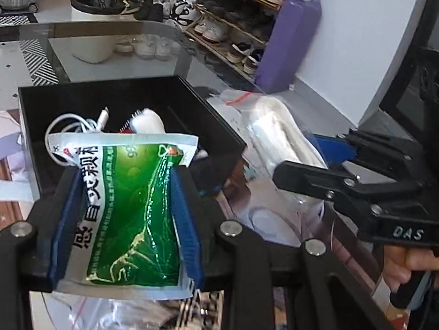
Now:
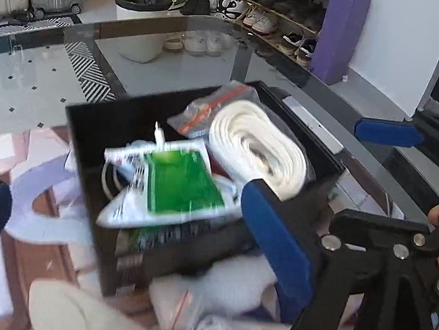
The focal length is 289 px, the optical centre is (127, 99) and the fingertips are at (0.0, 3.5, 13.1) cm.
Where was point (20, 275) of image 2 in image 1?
out of view
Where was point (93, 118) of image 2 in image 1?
[41, 100]
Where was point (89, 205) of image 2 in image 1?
[36, 172]
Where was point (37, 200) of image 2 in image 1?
out of view
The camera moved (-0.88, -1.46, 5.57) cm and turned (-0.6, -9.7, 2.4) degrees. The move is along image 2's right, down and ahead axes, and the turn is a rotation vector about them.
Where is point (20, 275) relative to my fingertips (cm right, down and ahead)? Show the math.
Same point in image 1: out of view, so can't triangulate
Estimated depth ≈ 16.3 cm
Right of the camera ≈ -7.4 cm
Down from the camera ≈ 12.2 cm
From the fingertips = (right, down, depth) - fingertips = (-7.4, 12.2, 16.3) - (0.0, 3.5, 13.1) = (-7.4, 8.7, 3.2) cm
Between the fingers? no
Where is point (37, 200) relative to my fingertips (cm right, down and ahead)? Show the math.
Same point in image 1: out of view, so can't triangulate
Estimated depth ≈ 21.7 cm
Right of the camera ≈ -7.3 cm
Down from the camera ≈ 8.3 cm
From the fingertips = (right, down, depth) - fingertips = (-7.3, 8.3, 21.7) - (0.0, 3.5, 13.1) = (-7.3, 4.8, 8.6) cm
Between the fingers? no
